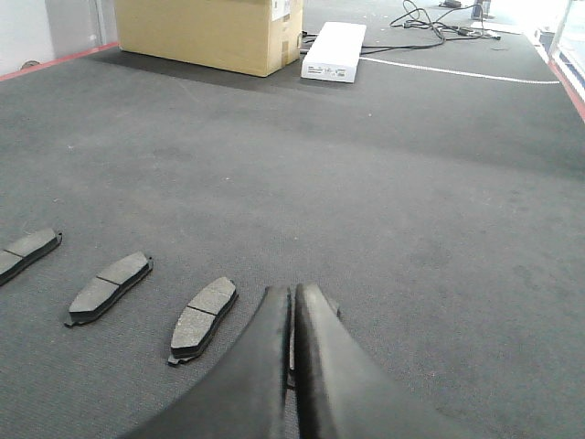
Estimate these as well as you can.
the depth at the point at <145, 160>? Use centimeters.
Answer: 73.0
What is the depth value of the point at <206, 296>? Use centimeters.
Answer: 46.2
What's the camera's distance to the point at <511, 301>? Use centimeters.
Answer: 50.1
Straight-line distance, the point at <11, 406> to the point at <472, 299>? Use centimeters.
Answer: 44.7
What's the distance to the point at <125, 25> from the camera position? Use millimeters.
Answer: 1245
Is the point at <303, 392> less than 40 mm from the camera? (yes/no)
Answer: No.
